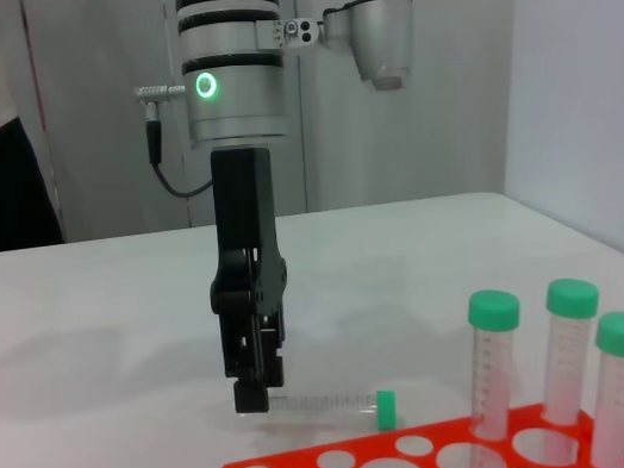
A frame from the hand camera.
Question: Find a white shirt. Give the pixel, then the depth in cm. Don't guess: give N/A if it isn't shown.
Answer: N/A

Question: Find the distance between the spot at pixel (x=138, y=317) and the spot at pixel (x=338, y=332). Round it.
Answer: 17 cm

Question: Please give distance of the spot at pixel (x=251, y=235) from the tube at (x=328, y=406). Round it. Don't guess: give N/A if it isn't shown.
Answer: 14 cm

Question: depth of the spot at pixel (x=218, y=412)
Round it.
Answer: 46 cm

